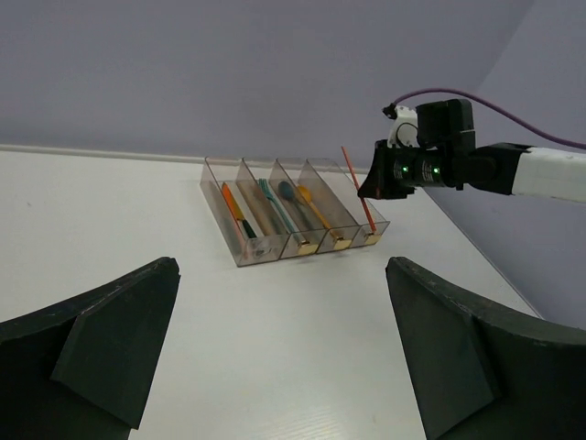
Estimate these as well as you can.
Looking at this photo, what's the depth of the surface at (28, 222)?
(A) 0.510 m (B) 1.002 m (C) 1.966 m
A

What's the distance from my viewpoint to the surface at (248, 49)?
(A) 0.334 m (B) 0.665 m
B

Next: the surface at (407, 343) or the surface at (40, 191), which is closer to the camera?
(A) the surface at (407, 343) (B) the surface at (40, 191)
A

Compared with the surface at (2, 210), is the surface at (333, 189) farther from the camera?
(A) Yes (B) No
A

From the camera, how far is the surface at (278, 386)?
(A) 4.290 m (B) 0.964 m (C) 2.034 m (D) 0.457 m
D

Length of the straight line joining the surface at (278, 386) and the surface at (40, 191)?
(A) 0.474 m (B) 0.109 m (C) 0.177 m (D) 0.290 m
A

